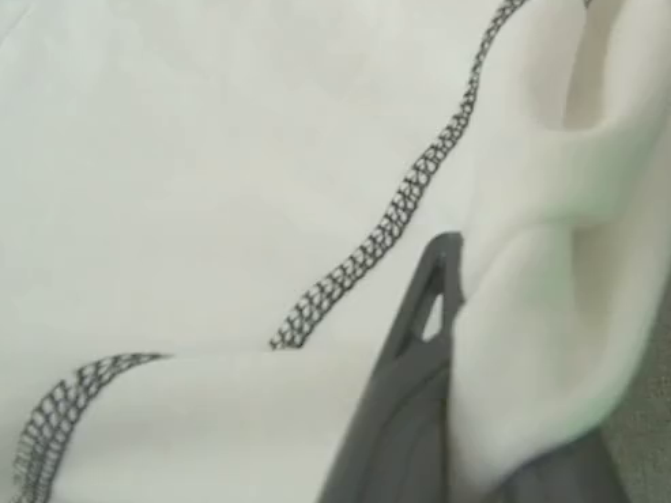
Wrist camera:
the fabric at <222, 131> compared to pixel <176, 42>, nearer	The fabric at <222, 131>
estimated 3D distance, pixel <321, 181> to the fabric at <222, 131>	5.0 centimeters
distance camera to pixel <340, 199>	18.3 centimeters
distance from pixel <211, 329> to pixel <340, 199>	4.6 centimeters
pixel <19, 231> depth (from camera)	24.8 centimeters
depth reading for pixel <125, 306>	20.4 centimeters
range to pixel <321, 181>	19.1 centimeters
